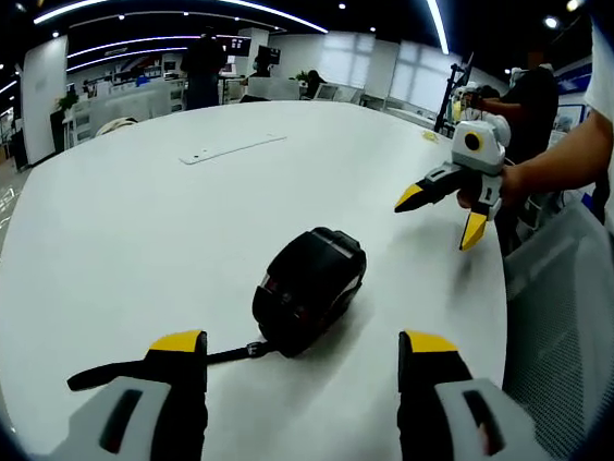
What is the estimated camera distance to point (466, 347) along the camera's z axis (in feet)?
0.559

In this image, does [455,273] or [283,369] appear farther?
[455,273]

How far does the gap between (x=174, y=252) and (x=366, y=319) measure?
0.207 m

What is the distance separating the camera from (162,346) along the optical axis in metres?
0.078

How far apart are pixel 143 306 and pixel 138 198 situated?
0.665ft

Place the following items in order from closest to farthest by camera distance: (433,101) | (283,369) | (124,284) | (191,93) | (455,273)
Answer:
(283,369), (124,284), (455,273), (191,93), (433,101)

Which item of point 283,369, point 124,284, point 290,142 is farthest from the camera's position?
point 290,142

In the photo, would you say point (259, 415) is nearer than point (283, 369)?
Yes

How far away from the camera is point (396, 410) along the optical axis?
12.5cm

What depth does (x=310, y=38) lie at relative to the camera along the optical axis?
494.8cm

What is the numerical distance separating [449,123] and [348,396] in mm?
2277

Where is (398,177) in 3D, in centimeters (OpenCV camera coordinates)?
(21.3, -12.4, 49.4)

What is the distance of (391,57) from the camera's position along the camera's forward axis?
14.046 ft

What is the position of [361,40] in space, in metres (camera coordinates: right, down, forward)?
(1.405, -5.028, 4.413)

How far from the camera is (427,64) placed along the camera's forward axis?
12.864 ft

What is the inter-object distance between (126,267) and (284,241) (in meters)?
0.185

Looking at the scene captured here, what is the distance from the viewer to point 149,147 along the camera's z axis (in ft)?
1.481

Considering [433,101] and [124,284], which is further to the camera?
[433,101]

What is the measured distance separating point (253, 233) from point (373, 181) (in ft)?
0.929

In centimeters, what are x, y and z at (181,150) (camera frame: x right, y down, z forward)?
(-28.4, -17.8, 44.0)

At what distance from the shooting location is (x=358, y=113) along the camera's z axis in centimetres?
126.3

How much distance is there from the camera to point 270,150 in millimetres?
490

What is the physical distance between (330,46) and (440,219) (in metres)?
6.773
